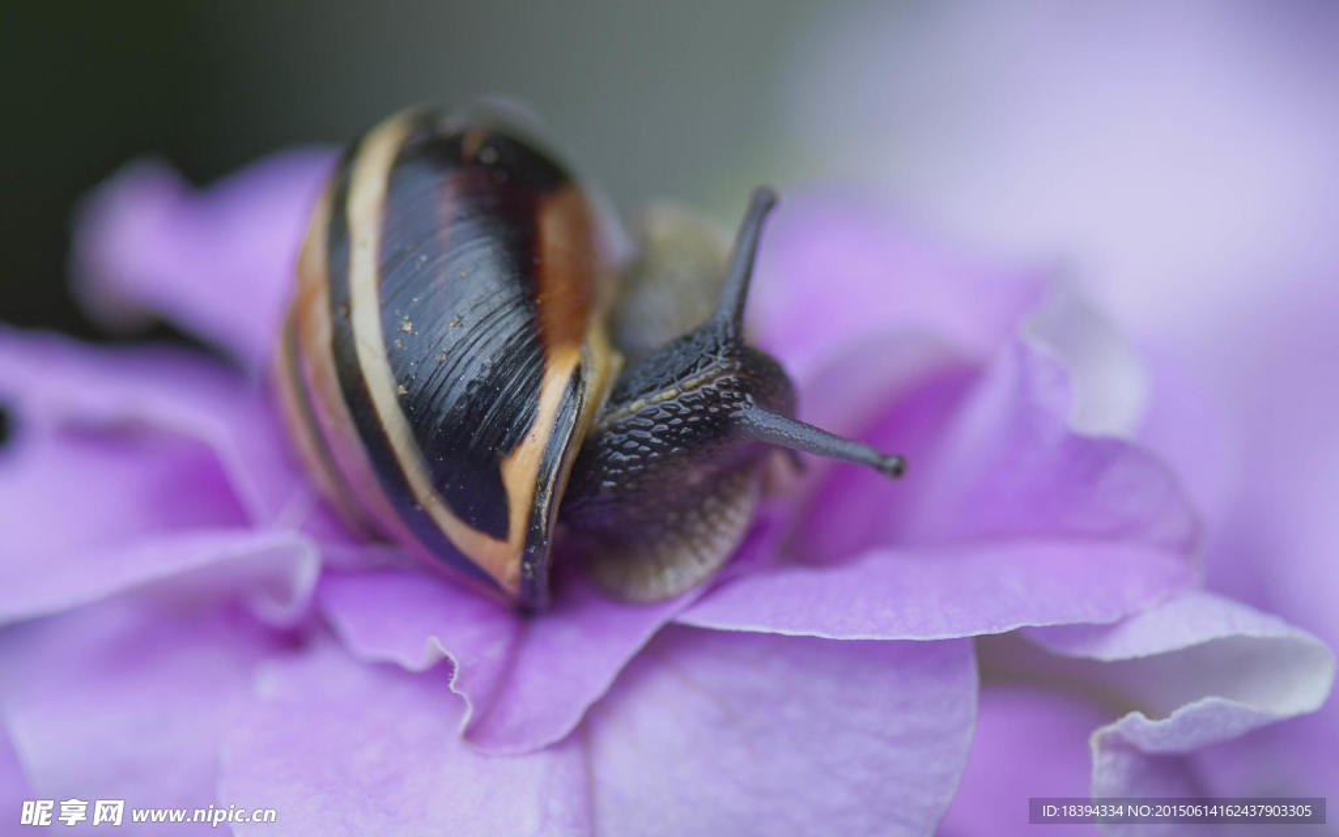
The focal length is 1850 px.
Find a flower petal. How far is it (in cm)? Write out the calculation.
Position in the image: (946, 591)
Opposite edges: (676, 619), (1194, 574)
Apparent size = √((1194 - 676)² + (619 - 574)²) = 520 px
Real size ≈ 2.0 cm
Distance = focal length × real size / apparent size = 1850 × 2.0 / 520 = 7.1 cm
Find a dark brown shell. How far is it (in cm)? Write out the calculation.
Position in the image: (449, 343)
Opposite edges: (437, 114), (460, 572)
Apparent size = √((460 - 437)² + (572 - 114)²) = 459 px
Real size ≈ 1.8 cm
Distance = focal length × real size / apparent size = 1850 × 1.8 / 459 = 7.3 cm
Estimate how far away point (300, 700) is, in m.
0.073
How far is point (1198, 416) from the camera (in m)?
0.084
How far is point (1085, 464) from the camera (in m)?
0.073
